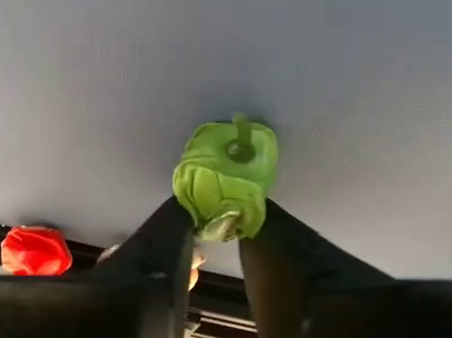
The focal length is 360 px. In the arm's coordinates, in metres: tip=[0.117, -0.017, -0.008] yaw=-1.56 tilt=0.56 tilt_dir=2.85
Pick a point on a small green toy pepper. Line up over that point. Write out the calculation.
Small green toy pepper: at (227, 174)
Spot straight below the gripper: (220, 188)
Error right in the image ≈ 0.001 m
Error up in the image ≈ 0.026 m
Image right, in the arm's axes = (cos(yaw), sin(yaw)) = (cos(-1.56), sin(-1.56)) = (0.011, -1.000)
Image up, in the arm's axes = (-sin(yaw), cos(yaw)) = (1.000, 0.011)
Move = error right × image right + error up × image up = 0.001 × (0.011, -1.000) + 0.026 × (1.000, 0.011) = (0.026, -0.001) m
New position = tip + move = (0.117, -0.017) + (0.026, -0.001) = (0.143, -0.018) m
Length of the move = √(0.026² + (-0.001)²) = 0.026 m
Already lined up (within 0.02 m)? 0.026 ≥ 0.02, so no
